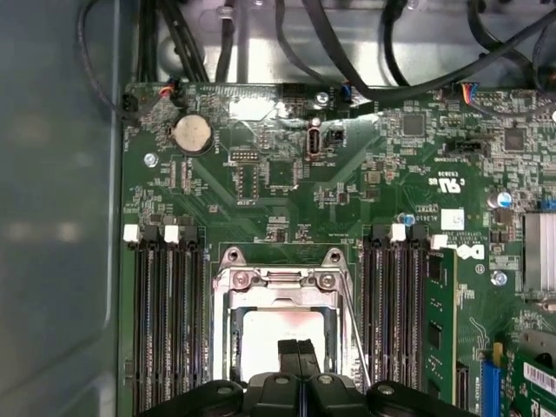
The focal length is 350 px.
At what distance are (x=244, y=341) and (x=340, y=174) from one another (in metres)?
0.104

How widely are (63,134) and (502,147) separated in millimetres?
223

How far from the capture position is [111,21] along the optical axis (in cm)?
17.9

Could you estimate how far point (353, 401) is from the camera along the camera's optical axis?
0.095 meters

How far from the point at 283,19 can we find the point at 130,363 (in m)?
0.217

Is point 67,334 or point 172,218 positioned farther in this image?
point 172,218

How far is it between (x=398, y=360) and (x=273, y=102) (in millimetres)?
157

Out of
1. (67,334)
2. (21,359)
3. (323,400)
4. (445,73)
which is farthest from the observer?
(445,73)

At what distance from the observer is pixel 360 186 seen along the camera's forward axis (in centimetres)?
19.2

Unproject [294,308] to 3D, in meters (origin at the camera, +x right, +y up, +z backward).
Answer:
(0.009, -0.051, -0.183)

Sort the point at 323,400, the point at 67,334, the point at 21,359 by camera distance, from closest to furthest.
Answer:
the point at 323,400 → the point at 21,359 → the point at 67,334

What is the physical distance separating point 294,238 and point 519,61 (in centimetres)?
16.0

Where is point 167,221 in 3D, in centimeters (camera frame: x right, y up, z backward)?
(-6.0, -0.5, -18.8)

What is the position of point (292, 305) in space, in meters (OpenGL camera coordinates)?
(0.009, -0.050, -0.183)

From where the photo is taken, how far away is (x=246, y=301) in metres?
0.182

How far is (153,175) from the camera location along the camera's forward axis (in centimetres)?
19.0

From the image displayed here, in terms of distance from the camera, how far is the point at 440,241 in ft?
0.561

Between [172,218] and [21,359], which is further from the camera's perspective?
[172,218]

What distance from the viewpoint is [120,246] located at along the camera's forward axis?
188mm

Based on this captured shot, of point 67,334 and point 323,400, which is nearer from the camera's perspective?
point 323,400

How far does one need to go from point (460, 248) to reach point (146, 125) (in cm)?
18.8

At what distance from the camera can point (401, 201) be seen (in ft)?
0.630

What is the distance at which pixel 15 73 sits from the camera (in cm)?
11.4
